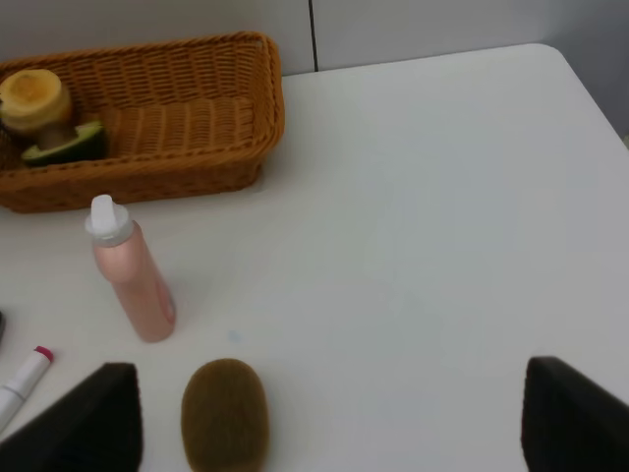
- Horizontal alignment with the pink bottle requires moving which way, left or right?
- Left
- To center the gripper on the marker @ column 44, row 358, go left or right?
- Left
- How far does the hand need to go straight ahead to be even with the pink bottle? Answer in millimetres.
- 243 millimetres
